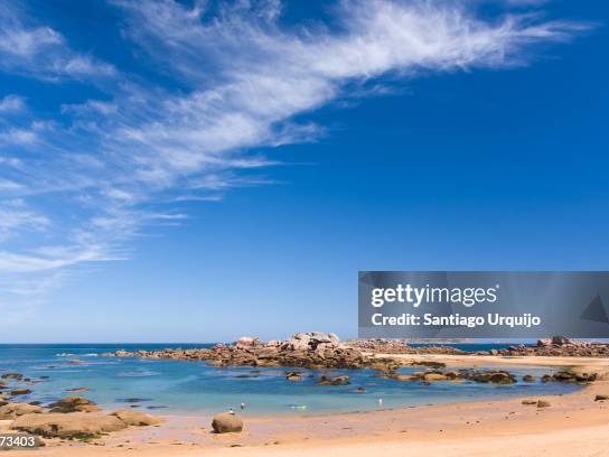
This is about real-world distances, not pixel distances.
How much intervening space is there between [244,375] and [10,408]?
117 ft

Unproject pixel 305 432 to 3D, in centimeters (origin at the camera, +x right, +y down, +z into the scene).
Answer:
(2, 969, 2444)

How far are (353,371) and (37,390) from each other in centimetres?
3731

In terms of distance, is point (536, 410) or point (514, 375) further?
point (514, 375)

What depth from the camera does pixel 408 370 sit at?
68.3 metres

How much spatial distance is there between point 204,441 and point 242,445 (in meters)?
2.01

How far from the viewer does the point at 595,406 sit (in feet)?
100

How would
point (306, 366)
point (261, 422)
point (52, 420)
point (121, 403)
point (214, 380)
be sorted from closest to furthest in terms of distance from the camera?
1. point (52, 420)
2. point (261, 422)
3. point (121, 403)
4. point (214, 380)
5. point (306, 366)

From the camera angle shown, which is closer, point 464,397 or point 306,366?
point 464,397

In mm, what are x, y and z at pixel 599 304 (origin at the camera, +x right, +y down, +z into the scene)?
(33943, 8717, 59902)

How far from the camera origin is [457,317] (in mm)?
51173

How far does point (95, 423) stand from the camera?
2349 cm

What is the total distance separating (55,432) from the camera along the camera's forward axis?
22.1 metres

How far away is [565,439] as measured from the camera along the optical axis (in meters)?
18.8

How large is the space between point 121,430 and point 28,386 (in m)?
30.6

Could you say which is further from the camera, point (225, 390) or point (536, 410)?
point (225, 390)

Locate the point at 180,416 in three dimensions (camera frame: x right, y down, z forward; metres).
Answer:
(-7.34, 11.12, 30.45)

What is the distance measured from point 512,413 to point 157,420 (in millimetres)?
19557

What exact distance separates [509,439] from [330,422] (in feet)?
34.7

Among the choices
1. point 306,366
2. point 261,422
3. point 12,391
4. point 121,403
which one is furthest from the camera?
point 306,366

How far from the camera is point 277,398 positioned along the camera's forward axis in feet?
131

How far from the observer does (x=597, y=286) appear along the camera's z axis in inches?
2244

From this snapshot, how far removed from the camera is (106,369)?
7941 centimetres
